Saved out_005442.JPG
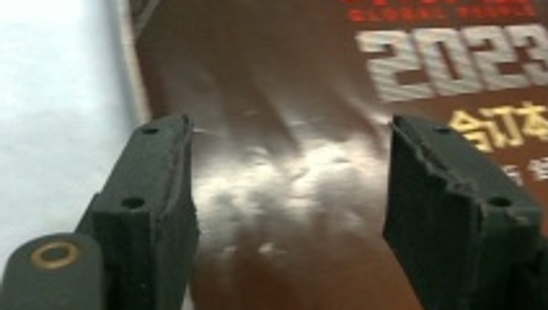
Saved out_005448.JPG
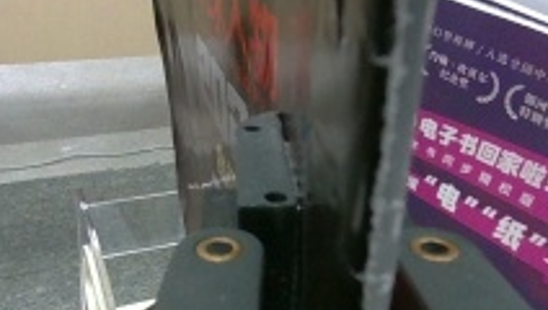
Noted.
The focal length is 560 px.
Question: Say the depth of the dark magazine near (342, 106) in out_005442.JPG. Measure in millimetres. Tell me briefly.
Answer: That's 149 mm.

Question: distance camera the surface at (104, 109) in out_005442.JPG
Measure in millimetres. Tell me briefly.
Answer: 126 mm, roughly.

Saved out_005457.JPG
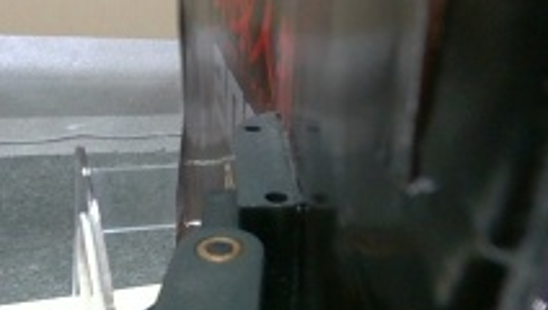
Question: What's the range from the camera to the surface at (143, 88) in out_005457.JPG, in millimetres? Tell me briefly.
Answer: Somewhere near 1953 mm.

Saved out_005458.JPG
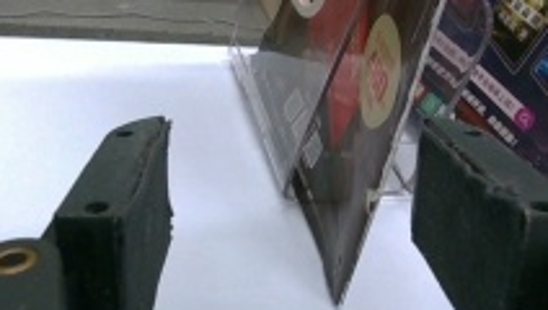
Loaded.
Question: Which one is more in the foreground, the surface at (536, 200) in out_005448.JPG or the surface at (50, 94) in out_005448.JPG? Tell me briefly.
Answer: The surface at (536, 200) in out_005448.JPG is in front.

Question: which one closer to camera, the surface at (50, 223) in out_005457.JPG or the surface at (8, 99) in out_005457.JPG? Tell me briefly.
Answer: The surface at (50, 223) in out_005457.JPG is the nearer one.

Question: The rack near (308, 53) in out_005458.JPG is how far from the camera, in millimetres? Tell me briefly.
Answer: I'd estimate 291 mm.

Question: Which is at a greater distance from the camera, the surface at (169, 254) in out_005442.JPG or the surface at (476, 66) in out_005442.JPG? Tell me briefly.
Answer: Looks like the surface at (476, 66) in out_005442.JPG.

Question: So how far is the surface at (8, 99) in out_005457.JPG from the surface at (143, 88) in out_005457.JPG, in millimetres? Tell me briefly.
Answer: Roughly 444 mm in a straight line.

